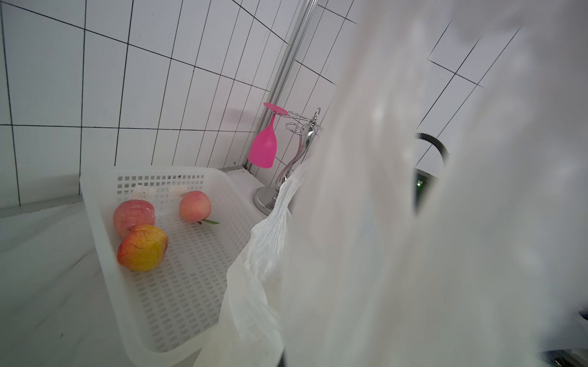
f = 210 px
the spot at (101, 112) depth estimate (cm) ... 39.4
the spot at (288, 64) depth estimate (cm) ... 73.6
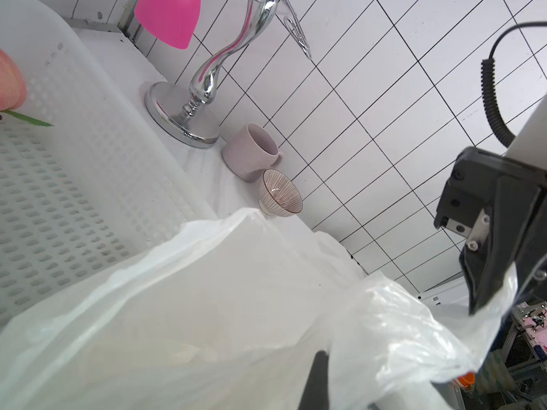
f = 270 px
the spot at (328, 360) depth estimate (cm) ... 8.2
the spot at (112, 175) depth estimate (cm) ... 38.5
